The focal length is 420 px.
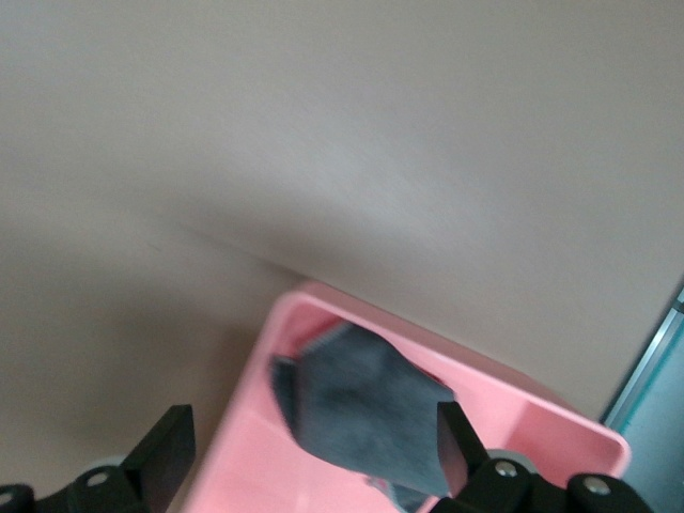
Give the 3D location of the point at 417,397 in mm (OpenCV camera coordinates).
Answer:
(57, 109, 324)

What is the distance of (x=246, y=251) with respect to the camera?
1.107ft

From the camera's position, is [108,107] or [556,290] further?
[556,290]

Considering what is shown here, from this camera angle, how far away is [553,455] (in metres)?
0.31

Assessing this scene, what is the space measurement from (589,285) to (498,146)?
0.14 m

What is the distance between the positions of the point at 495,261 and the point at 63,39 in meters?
0.38

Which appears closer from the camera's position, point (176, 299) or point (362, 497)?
point (176, 299)

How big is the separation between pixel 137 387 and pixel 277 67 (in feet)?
0.94

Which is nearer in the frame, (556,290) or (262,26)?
(262,26)

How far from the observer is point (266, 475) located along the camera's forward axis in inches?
13.90

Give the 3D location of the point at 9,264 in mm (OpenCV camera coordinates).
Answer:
(-271, 5, 331)

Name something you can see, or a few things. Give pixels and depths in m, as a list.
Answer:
- bin (321, 471): 0.358 m

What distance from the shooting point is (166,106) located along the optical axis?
1.051 ft

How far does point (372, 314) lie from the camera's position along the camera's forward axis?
1.033ft

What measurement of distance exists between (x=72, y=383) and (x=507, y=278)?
1.240ft

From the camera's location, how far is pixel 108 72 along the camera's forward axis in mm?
315

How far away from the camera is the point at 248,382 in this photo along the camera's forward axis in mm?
260

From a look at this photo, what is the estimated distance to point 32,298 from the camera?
1.100ft
